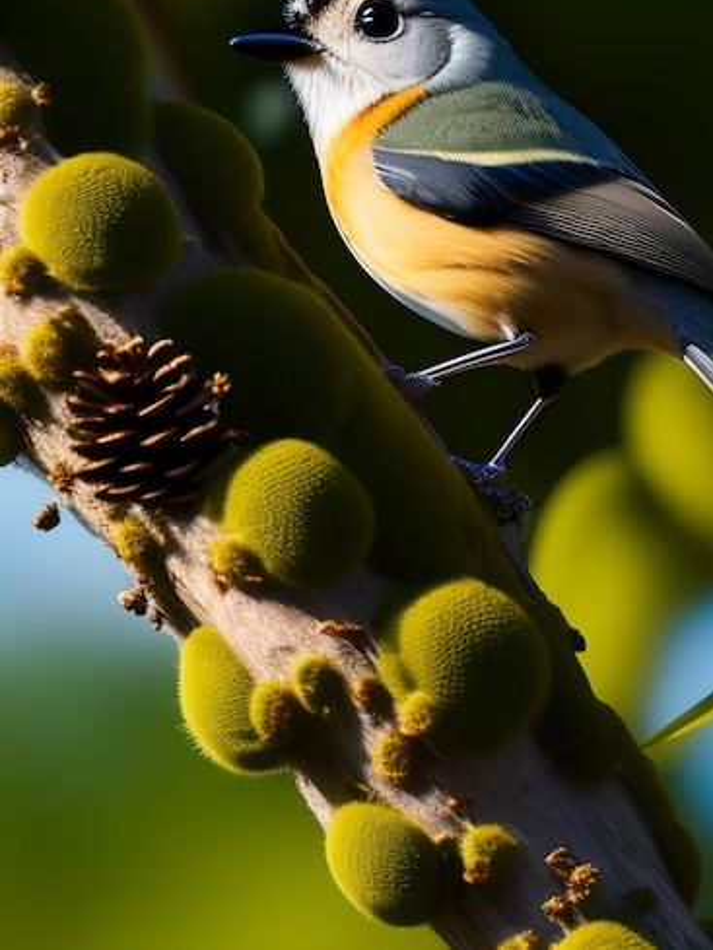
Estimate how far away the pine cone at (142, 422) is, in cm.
356.4
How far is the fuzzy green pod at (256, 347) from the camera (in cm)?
357.0
